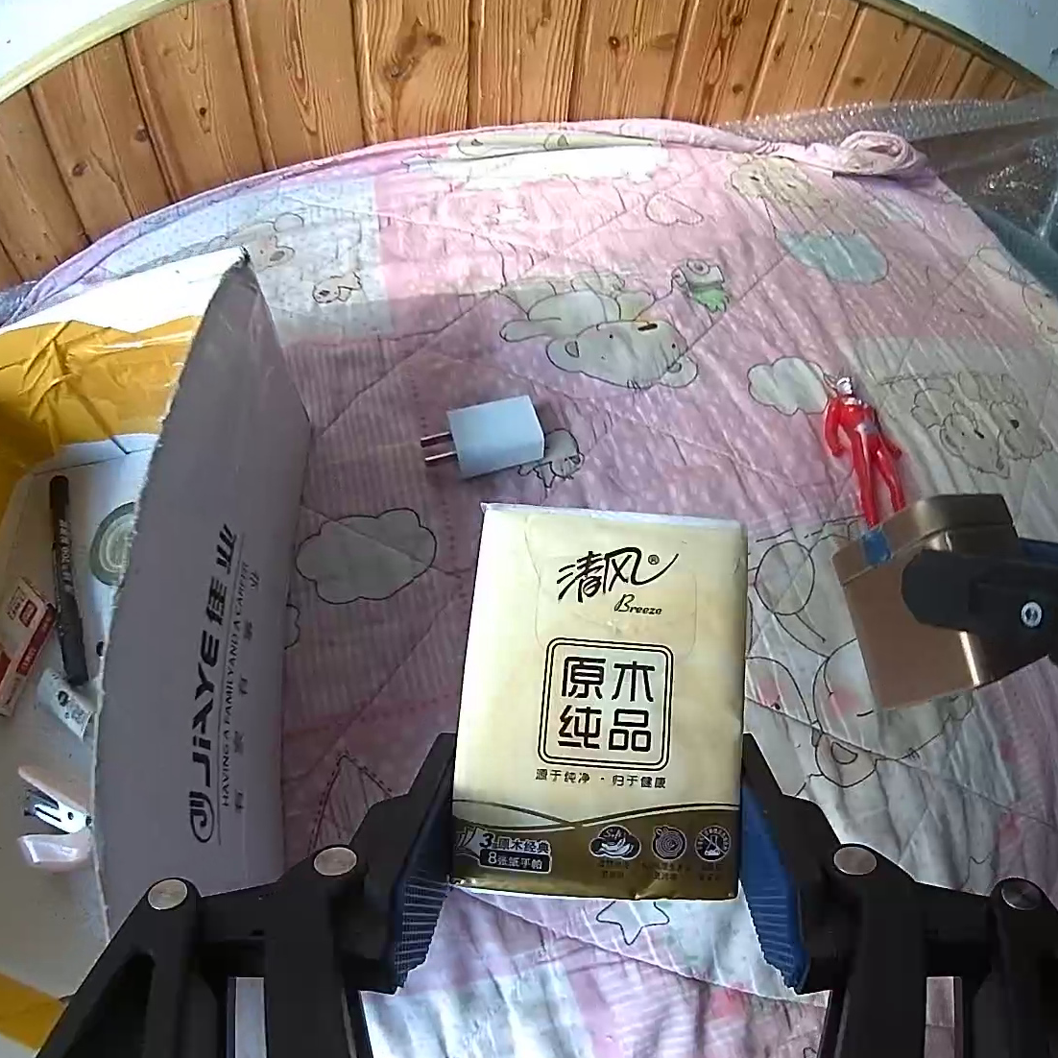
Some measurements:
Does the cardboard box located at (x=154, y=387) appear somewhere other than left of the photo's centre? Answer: No
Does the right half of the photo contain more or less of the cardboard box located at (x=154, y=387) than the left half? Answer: Less
